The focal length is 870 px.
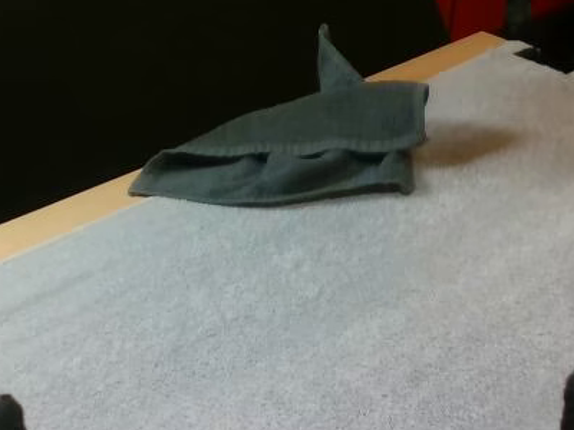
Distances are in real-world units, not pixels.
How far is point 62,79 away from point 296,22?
0.999ft

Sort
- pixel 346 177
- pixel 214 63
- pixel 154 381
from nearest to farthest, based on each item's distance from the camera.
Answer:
pixel 154 381
pixel 346 177
pixel 214 63

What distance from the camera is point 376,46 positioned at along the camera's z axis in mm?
1155

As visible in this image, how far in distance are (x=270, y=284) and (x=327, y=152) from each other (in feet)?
0.578

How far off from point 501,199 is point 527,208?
2.2 centimetres

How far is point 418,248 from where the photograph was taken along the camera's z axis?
641 millimetres

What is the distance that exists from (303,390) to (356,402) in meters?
0.033

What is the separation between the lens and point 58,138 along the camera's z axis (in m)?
0.962

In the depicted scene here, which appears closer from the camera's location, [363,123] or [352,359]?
[352,359]

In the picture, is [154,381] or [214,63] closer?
[154,381]

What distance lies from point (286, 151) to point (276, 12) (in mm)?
347

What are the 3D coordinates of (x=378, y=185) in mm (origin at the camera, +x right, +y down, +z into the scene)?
(74, -24, 719)

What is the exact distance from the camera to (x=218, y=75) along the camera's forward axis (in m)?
1.046

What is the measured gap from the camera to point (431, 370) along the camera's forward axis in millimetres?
531

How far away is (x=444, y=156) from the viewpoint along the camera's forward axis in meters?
0.759

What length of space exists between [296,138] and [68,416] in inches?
13.97

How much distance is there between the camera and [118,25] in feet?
3.125

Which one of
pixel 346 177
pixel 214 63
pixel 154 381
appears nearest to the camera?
pixel 154 381

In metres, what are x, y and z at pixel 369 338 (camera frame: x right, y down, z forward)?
(0.053, 0.079, 0.560)

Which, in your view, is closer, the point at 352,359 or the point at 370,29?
the point at 352,359

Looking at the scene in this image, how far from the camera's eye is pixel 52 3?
0.906m

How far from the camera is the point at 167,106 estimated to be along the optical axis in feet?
3.340

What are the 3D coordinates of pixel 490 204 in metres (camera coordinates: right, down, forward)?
(0.158, -0.008, 0.689)
